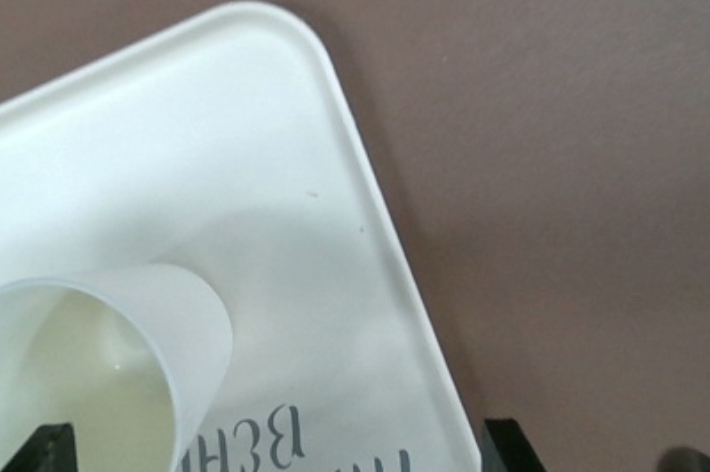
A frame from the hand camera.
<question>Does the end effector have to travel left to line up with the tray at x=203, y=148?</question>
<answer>yep</answer>
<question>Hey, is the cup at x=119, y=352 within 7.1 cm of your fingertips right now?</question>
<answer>nope</answer>
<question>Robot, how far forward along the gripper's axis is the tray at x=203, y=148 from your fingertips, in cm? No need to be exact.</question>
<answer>about 11 cm</answer>
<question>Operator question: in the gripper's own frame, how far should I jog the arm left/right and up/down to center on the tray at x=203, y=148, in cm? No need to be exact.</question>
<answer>left by 3 cm / up by 6 cm</answer>
